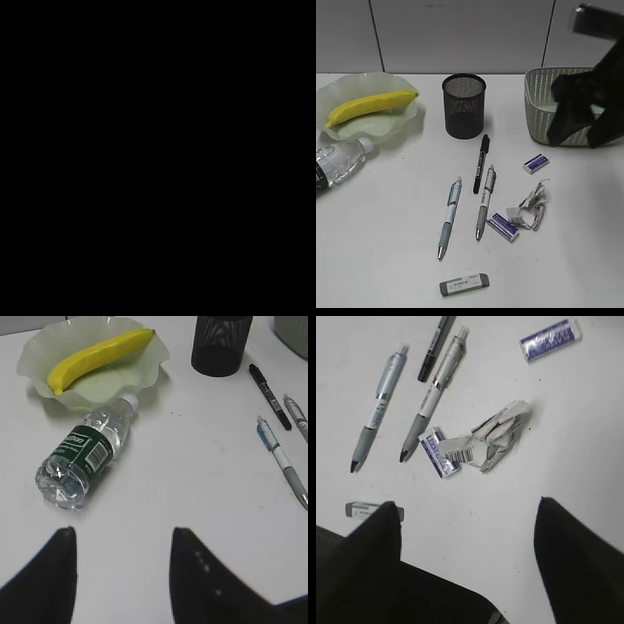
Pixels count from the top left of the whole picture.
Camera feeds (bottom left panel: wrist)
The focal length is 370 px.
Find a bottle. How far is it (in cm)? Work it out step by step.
Location: (87, 453)
Opposite edges: (69, 433), (110, 462)
Size in pixels = √((110 − 69)² + (462 − 433)²) = 50 px
Real size ≈ 5.8 cm
Depth = focal length × real size ÷ size in pixels = 370 × 5.8 ÷ 50 = 42.9 cm
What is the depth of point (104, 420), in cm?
43.6
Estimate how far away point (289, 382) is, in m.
0.55
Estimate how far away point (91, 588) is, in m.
0.35
